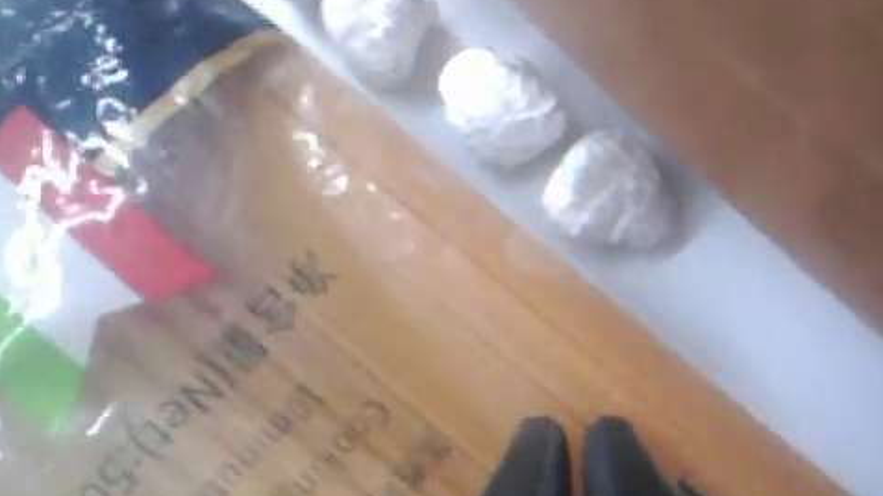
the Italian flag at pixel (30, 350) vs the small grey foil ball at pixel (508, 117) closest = the Italian flag
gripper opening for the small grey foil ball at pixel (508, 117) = 2cm
